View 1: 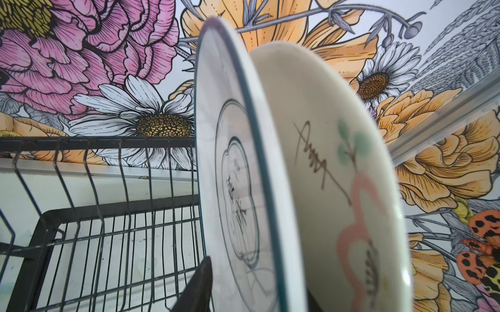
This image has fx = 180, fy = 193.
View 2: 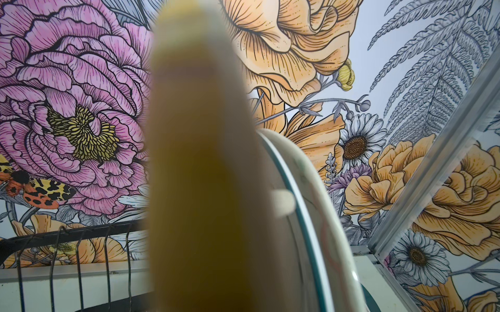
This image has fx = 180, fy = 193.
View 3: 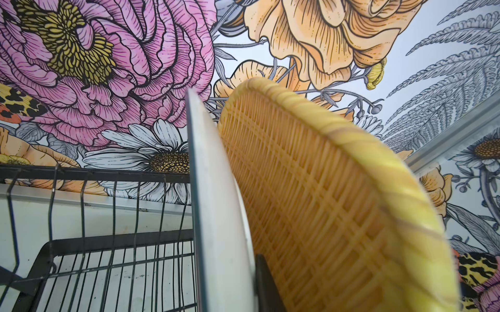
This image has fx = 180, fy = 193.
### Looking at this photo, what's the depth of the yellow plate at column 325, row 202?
The depth is 0.082 m.

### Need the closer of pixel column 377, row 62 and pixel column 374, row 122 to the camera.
Looks like pixel column 377, row 62.

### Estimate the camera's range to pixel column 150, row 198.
0.451 m or so.

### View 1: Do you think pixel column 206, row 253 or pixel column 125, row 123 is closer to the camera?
Pixel column 206, row 253, it seems.

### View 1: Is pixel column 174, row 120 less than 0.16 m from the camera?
no

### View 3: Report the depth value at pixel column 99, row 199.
Close to 0.409 m.

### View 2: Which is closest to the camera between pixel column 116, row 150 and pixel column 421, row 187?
Pixel column 116, row 150 is the nearer one.

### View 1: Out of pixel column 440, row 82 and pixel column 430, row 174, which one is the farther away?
Looks like pixel column 430, row 174.

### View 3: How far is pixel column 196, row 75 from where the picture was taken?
0.266 m.

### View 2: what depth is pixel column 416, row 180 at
Approximately 0.433 m.

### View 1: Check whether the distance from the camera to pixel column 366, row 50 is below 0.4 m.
yes

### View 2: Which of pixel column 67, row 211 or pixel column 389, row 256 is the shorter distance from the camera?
Pixel column 67, row 211.

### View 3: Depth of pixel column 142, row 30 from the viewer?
I'd estimate 0.223 m.

